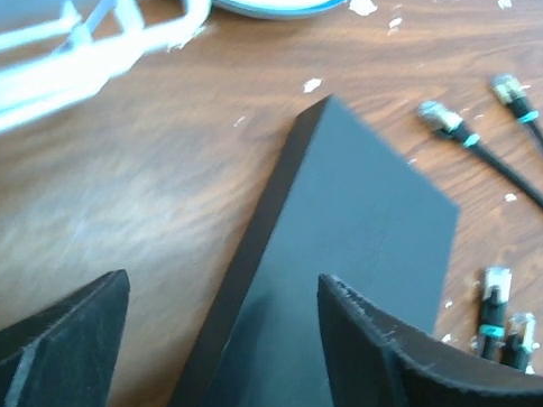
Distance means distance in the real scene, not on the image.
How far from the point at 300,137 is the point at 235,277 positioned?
0.237ft

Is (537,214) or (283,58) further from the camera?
(537,214)

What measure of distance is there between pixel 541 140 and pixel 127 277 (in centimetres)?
35.0

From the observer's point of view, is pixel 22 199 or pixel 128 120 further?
pixel 128 120

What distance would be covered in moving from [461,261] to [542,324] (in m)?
0.093

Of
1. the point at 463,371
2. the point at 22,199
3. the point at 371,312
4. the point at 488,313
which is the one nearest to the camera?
the point at 463,371

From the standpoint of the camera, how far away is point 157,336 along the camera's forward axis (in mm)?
161

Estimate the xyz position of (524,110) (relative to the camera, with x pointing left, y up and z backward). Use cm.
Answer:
(-19.2, 7.1, -34.3)

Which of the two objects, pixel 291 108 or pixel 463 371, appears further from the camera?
pixel 291 108

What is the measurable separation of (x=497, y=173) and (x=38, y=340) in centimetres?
31.5

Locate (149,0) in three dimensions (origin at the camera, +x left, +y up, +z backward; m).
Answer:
(0.054, 0.089, -0.190)

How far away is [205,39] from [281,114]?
5.0cm

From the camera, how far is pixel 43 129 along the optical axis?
0.154m

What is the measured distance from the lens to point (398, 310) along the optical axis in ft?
0.652

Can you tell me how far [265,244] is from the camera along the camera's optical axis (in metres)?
0.168

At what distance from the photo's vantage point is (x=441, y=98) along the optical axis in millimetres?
298

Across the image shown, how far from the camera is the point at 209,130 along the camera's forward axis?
0.632 feet

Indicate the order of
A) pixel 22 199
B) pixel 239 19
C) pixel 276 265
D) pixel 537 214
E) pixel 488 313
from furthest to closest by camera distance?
pixel 537 214, pixel 488 313, pixel 239 19, pixel 276 265, pixel 22 199

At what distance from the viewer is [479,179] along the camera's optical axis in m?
0.302

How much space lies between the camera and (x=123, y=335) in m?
0.154

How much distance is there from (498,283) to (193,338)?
0.206 meters

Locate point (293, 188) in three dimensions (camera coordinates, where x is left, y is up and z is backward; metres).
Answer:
(-0.009, 0.006, -0.179)

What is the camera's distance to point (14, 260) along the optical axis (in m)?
0.140
